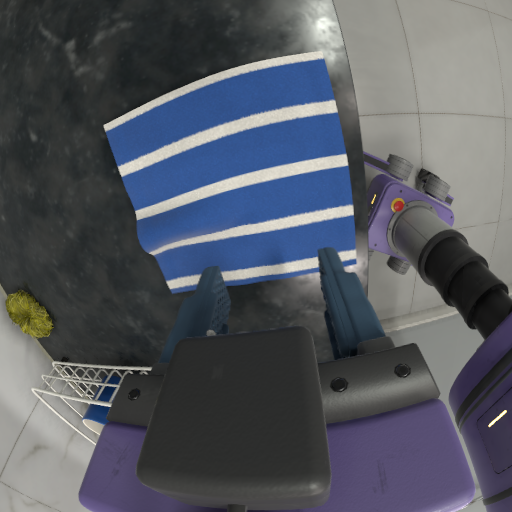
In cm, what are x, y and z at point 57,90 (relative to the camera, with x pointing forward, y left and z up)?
(18.8, 21.4, 17.9)

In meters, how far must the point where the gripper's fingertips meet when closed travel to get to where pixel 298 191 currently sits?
0.112

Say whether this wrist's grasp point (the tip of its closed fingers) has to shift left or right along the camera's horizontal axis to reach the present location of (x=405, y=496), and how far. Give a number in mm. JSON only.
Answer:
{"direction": "right", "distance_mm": 20}

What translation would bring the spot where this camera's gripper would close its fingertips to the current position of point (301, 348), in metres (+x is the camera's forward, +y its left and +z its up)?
(-0.109, 0.001, -0.005)

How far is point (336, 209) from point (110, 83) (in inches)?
10.07

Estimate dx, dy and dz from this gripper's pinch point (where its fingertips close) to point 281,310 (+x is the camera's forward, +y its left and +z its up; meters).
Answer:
(0.154, -0.021, -0.053)

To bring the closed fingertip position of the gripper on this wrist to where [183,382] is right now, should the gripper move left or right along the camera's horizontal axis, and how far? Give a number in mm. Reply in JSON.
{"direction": "left", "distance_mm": 23}

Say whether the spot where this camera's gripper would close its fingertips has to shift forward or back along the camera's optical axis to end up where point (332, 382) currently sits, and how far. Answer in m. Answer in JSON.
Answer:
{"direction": "back", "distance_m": 0.096}

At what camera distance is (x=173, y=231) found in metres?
0.246

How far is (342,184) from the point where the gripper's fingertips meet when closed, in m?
0.129

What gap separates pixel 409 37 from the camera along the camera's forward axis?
0.714m

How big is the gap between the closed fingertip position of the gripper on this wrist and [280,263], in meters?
0.118

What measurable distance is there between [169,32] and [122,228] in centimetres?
20.9

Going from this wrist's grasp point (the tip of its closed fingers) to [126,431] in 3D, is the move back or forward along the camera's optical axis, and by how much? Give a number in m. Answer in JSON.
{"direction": "back", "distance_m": 0.102}

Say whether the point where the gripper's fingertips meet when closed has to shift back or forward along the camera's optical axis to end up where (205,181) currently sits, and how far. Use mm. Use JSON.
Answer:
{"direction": "forward", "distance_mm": 79}

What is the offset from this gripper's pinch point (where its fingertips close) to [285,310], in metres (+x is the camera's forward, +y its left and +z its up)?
(0.154, -0.026, -0.053)

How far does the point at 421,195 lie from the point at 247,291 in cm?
67.6

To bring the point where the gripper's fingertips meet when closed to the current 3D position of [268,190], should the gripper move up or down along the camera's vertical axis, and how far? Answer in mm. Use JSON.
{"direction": "up", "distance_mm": 73}

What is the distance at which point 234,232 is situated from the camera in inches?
10.25

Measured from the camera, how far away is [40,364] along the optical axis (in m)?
0.388
